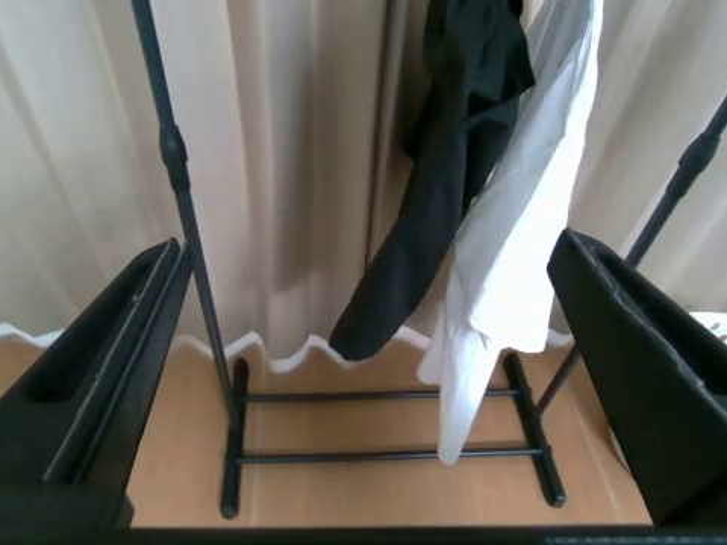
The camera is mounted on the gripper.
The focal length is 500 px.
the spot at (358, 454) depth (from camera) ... 117.0 centimetres
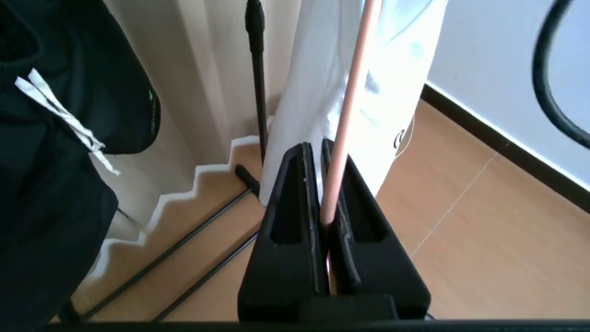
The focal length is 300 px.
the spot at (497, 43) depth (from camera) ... 107.2 centimetres
